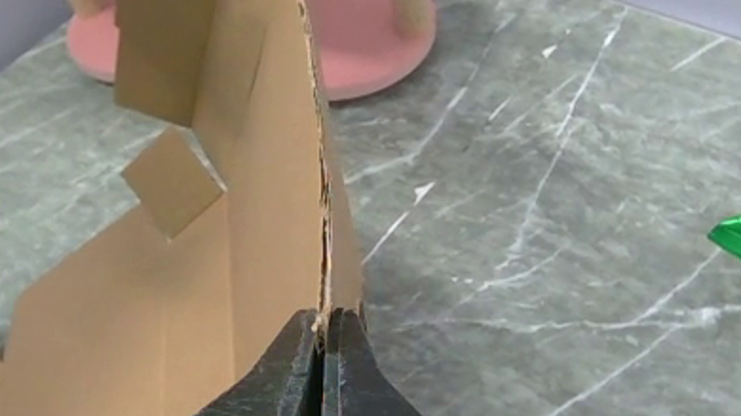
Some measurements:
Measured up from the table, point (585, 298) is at 0.0 cm.
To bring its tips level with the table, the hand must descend 35.5 cm.
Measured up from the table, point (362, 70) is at 2.9 cm.
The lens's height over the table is 48.3 cm.
